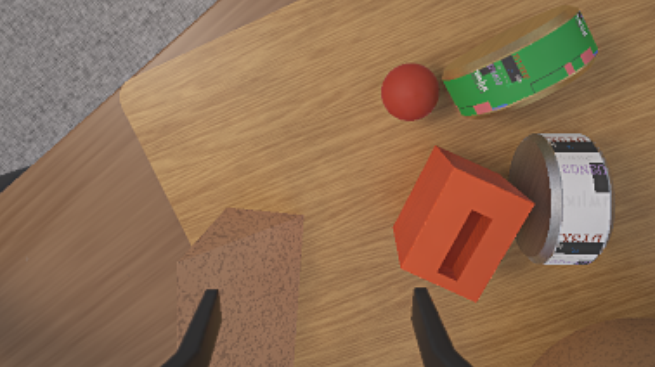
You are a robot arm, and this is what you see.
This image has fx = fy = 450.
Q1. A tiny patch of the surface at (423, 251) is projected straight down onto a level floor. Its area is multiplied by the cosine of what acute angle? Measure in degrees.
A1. 1

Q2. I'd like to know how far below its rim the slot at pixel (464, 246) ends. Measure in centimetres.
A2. 1.8

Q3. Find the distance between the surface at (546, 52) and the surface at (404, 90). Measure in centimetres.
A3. 8.6

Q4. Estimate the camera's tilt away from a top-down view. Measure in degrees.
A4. 16

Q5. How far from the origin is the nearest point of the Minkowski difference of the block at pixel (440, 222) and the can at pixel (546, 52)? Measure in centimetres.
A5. 2.9

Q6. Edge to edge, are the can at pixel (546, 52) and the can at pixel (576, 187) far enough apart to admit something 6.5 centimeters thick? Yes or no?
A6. no

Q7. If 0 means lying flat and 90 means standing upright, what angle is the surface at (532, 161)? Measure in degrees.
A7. 90

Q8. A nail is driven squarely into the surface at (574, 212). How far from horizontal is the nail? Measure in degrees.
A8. 83

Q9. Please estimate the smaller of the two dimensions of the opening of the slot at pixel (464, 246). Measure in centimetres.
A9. 1.4

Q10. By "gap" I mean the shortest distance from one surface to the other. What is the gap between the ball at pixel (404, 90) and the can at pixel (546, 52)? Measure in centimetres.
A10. 0.4

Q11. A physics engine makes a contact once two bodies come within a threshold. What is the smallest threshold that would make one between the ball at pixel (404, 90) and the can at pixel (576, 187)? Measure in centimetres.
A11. 6.2

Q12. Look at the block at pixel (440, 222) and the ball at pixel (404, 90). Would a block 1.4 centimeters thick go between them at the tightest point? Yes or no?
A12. yes

